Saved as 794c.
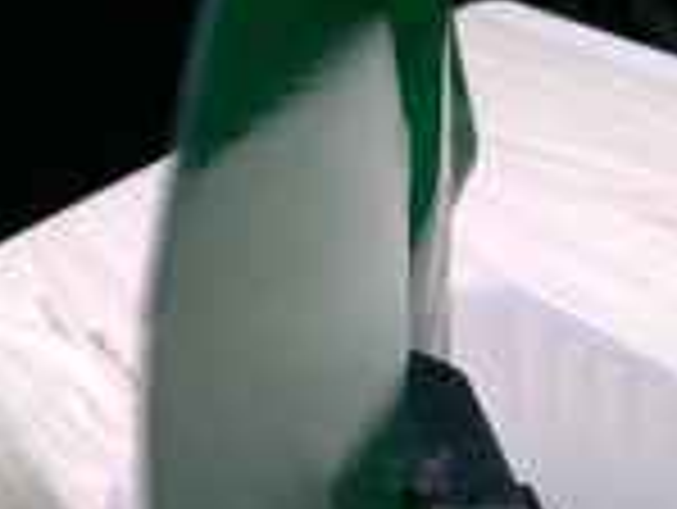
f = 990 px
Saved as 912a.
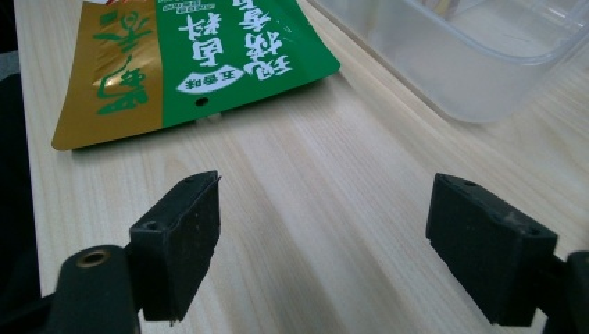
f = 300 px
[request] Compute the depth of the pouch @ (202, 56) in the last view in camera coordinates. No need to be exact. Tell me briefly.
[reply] It's roughly 20 cm from the lens.
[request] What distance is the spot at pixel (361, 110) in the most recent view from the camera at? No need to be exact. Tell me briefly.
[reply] It's roughly 18 cm from the lens.
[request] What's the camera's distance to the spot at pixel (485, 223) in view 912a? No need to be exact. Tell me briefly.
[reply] It's roughly 7 cm from the lens.
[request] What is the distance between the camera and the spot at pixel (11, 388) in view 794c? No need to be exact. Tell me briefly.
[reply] Approximately 43 cm.
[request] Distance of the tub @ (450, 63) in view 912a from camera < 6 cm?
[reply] No.
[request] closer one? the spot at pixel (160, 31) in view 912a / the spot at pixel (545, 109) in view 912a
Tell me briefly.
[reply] The spot at pixel (545, 109) in view 912a, it seems.
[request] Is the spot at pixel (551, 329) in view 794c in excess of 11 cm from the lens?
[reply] Yes.
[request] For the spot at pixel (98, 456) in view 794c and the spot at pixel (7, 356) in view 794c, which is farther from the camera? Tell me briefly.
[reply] Farther: the spot at pixel (7, 356) in view 794c
